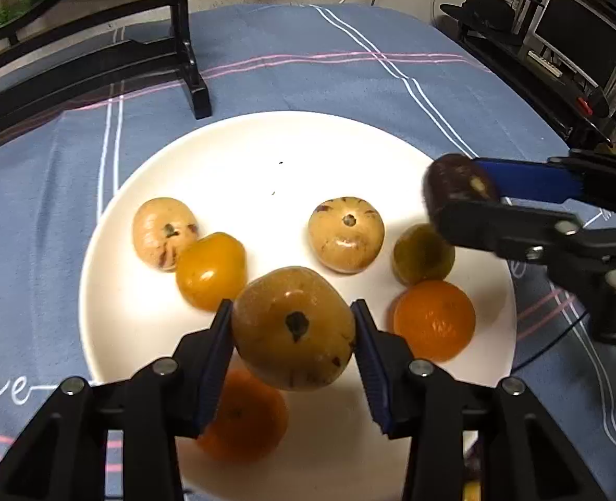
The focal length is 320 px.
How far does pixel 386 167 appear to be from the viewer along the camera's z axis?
0.755ft

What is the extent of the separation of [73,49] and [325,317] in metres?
0.497

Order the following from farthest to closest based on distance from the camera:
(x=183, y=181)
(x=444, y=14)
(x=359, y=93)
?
(x=444, y=14) → (x=359, y=93) → (x=183, y=181)

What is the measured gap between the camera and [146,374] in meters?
0.072

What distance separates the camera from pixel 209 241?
15.6 centimetres

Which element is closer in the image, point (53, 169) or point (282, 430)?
point (282, 430)

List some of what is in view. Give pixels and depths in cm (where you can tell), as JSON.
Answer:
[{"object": "black stand", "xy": [32, 66]}, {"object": "blue cloth-covered table", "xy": [318, 50], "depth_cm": 32.3}, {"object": "tan fruit", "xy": [293, 334], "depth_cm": 9.9}, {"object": "white plate", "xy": [240, 155], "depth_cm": 22.0}]

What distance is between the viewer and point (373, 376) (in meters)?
0.087

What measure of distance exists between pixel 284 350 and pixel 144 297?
4.34 inches

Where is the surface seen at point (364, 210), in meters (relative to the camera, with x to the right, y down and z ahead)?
(0.033, -0.023, 0.184)

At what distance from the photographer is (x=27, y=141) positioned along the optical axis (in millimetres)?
223

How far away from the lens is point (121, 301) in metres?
0.155

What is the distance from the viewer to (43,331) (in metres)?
0.149

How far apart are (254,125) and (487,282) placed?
0.646ft

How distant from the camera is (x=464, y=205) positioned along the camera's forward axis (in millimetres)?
103

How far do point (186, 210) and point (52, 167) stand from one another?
0.168 metres

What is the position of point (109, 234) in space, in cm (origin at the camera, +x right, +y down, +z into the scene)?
(-11.4, -0.7, 15.8)

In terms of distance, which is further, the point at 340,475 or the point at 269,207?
the point at 269,207
